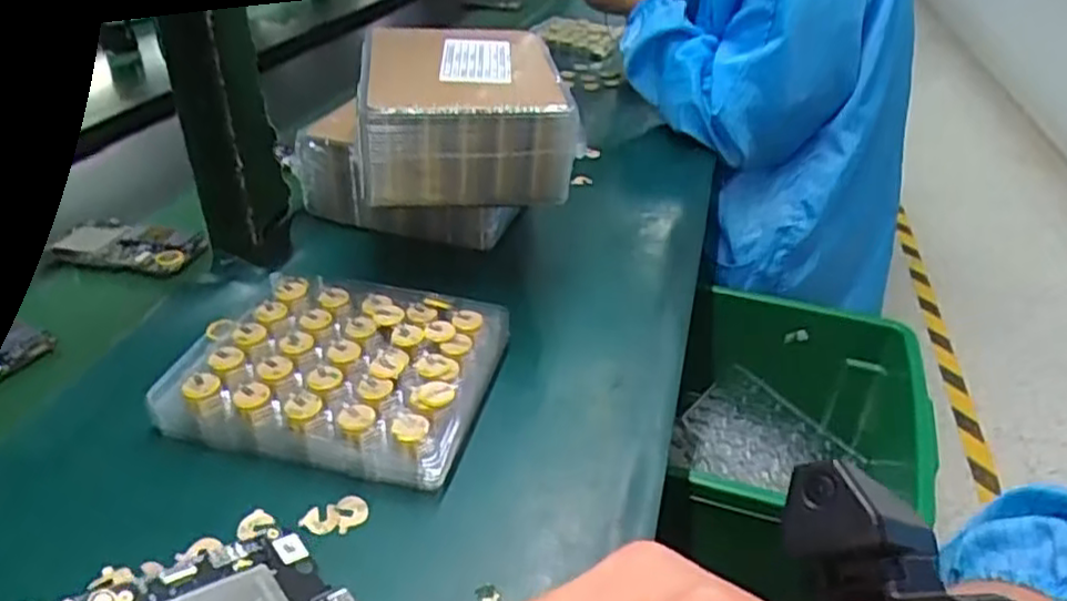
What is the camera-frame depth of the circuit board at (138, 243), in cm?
59.2
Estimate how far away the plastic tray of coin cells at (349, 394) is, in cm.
45.0
